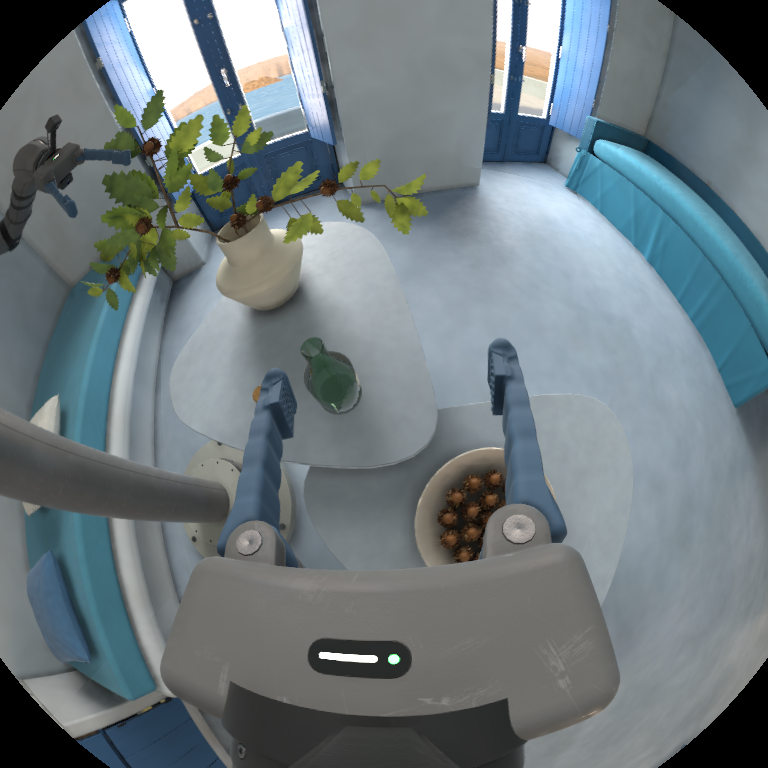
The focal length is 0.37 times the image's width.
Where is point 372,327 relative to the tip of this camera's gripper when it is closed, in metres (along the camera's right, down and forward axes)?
(-0.028, -0.122, 0.459)

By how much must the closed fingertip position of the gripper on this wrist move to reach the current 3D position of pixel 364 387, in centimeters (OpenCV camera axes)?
(-4.2, 1.3, 40.1)

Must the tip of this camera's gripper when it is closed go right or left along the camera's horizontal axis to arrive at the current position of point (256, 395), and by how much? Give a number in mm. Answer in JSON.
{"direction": "left", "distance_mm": 267}

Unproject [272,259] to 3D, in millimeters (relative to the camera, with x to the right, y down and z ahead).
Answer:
(-249, -278, 560)

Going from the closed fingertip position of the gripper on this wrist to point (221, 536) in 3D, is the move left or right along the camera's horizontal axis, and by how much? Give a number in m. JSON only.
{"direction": "left", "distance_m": 0.056}

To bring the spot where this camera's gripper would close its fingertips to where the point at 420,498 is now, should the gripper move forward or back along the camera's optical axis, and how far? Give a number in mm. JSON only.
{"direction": "forward", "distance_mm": 315}

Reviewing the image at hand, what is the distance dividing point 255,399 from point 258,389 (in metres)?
0.023

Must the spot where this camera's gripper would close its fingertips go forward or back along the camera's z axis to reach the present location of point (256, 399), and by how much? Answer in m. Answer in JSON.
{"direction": "forward", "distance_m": 0.370}

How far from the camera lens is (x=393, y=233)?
1.445 m

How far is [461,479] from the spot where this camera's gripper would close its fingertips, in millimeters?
431

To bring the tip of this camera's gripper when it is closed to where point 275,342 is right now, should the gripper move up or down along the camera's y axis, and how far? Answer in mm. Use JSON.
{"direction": "up", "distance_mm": 94}

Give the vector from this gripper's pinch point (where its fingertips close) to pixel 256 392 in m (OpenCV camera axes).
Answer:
(-0.268, 0.024, 0.376)

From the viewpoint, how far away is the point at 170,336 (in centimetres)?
132.2

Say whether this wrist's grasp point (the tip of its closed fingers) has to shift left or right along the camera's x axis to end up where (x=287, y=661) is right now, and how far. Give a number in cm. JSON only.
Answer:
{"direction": "left", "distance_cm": 2.0}

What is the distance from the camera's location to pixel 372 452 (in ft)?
1.715

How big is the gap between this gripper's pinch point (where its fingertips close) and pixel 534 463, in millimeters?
110

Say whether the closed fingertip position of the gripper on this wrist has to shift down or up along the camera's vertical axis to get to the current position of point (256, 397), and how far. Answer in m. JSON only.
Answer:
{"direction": "down", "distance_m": 0.034}

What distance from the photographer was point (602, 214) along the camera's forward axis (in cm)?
147.3
